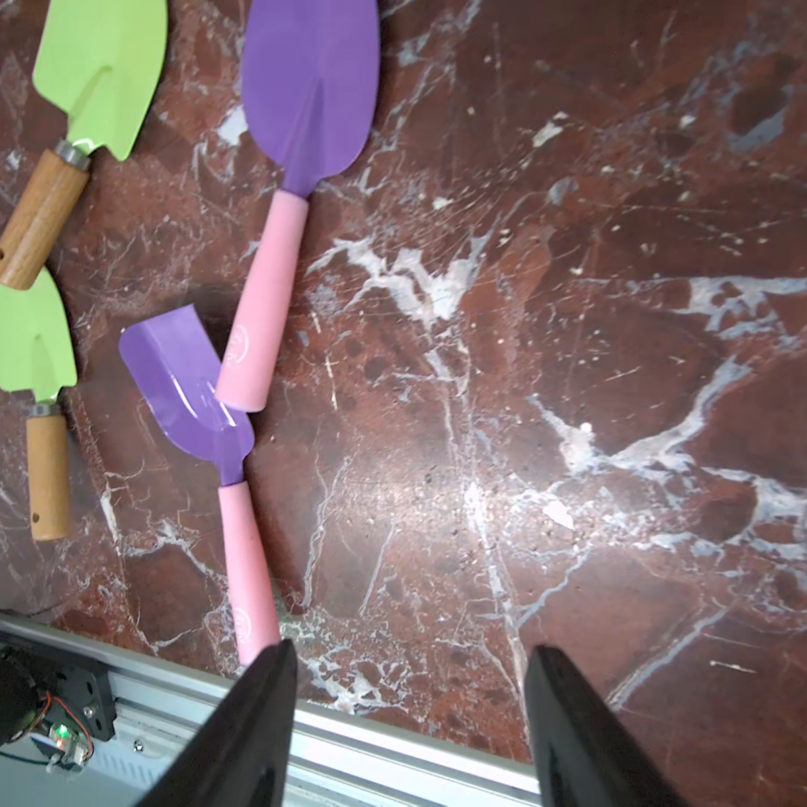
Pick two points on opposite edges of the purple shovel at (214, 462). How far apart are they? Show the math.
Actual size ≈ 18.6 cm
Opposite edges: (157, 316), (278, 626)
Size in the image = √((278 − 157)² + (626 − 316)²) = 333 px
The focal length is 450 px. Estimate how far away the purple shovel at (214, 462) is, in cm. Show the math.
Depth = focal length × actual size ÷ size in the image = 450 × 18.6 ÷ 333 = 25.1 cm
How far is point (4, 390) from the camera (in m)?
0.328
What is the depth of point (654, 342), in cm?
19.4
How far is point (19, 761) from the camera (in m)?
0.473
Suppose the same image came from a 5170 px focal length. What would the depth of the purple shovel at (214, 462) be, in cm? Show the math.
Depth = focal length × actual size ÷ size in the image = 5170 × 18.6 ÷ 333 = 288.8 cm
